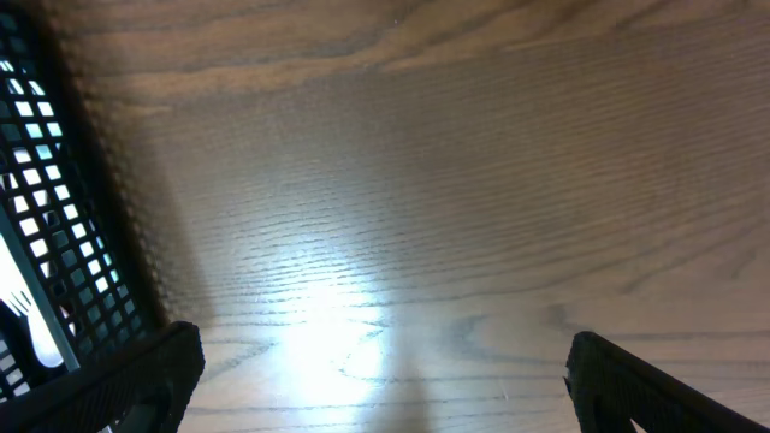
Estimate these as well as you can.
Is the black basket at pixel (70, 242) less than 55 cm from where the fingers end? Answer: Yes.
